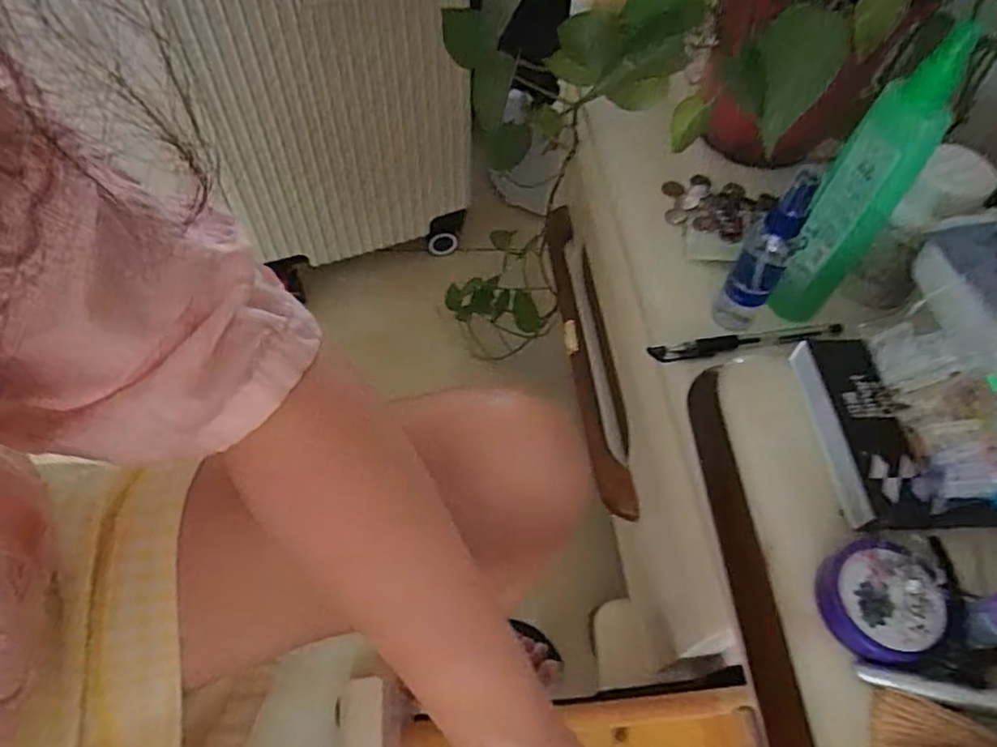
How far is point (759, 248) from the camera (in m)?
0.411
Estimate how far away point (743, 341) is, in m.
0.450
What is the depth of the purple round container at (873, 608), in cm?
28.8
